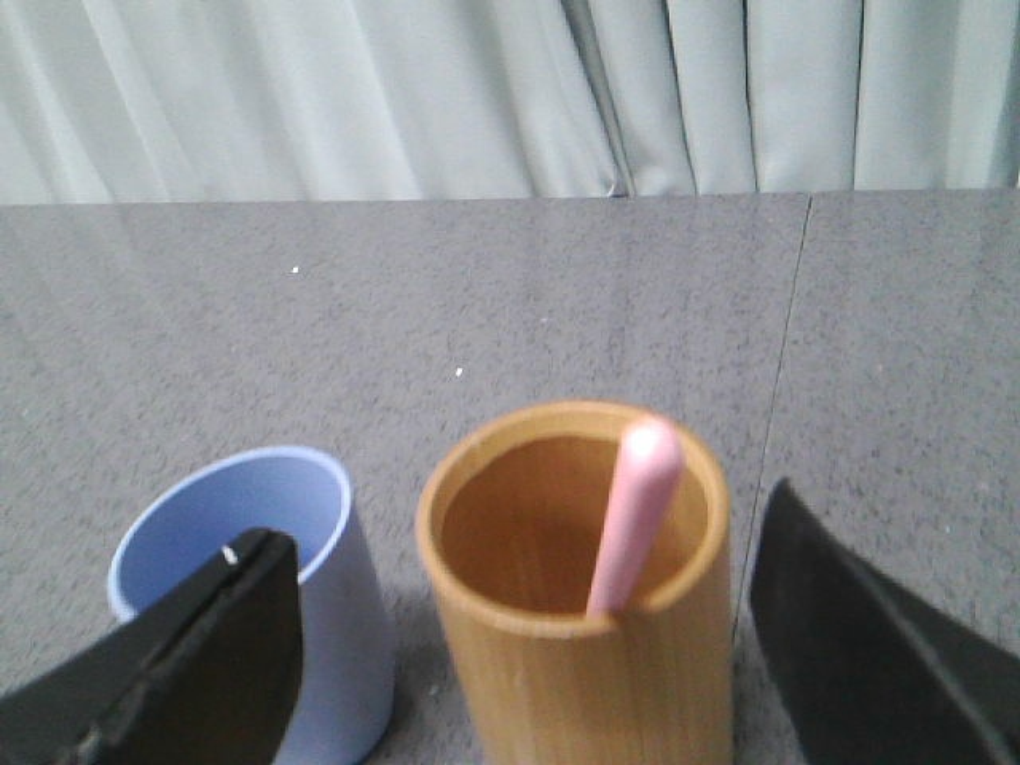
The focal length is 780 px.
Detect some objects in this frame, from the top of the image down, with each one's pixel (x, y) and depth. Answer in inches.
1. white curtain: [102, 101], 32.7 in
2. pink stick: [649, 464], 4.0 in
3. orange cup: [509, 523], 9.8 in
4. light blue cup: [341, 710], 10.7 in

